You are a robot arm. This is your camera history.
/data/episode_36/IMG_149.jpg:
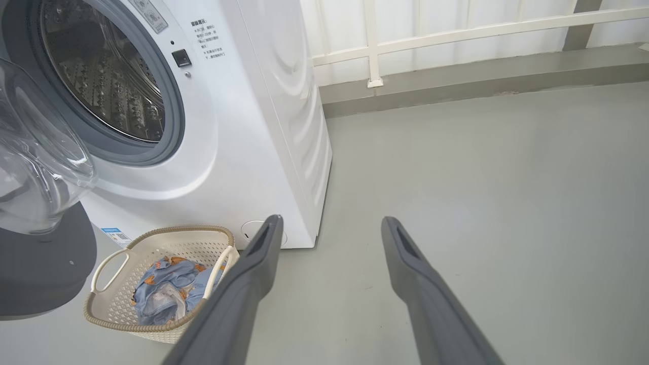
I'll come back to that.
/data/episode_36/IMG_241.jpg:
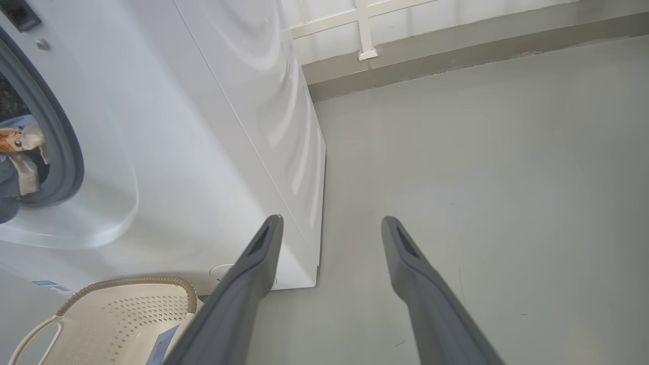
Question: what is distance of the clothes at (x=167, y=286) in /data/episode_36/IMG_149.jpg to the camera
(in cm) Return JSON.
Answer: {"estimate_cm": 50}

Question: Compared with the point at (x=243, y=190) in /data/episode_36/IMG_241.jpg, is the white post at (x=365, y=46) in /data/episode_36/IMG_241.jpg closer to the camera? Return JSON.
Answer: {"estimate": false}

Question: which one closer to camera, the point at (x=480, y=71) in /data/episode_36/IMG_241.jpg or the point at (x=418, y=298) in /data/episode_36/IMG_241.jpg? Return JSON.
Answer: {"estimate": "point at (x=418, y=298) in /data/episode_36/IMG_241.jpg"}

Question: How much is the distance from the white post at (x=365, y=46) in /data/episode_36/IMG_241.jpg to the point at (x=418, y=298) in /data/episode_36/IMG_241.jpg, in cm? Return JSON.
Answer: {"estimate_cm": 96}

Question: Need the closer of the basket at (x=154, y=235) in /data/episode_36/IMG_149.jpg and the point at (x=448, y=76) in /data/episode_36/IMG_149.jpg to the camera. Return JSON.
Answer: {"estimate": "basket at (x=154, y=235) in /data/episode_36/IMG_149.jpg"}

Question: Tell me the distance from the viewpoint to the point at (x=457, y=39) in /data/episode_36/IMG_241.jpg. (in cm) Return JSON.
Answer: {"estimate_cm": 84}

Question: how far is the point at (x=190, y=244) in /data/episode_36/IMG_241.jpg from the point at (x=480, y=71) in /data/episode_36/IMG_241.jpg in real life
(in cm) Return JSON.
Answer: {"estimate_cm": 92}

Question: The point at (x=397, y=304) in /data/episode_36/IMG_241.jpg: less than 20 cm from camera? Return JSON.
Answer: {"estimate": false}

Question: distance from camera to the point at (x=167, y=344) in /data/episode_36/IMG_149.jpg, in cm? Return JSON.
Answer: {"estimate_cm": 48}

